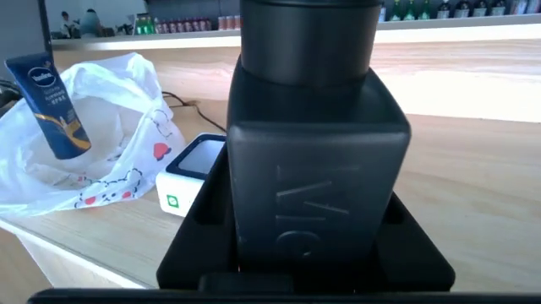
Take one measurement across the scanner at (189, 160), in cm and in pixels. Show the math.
Real span ~ 11.8 cm
Endpoints: (163, 211), (204, 134)
Span in pixels = sqrt((204 - 163)**2 + (211 - 134)**2) = 87 px
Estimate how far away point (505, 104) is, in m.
0.471
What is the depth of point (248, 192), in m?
0.062
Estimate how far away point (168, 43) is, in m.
0.608
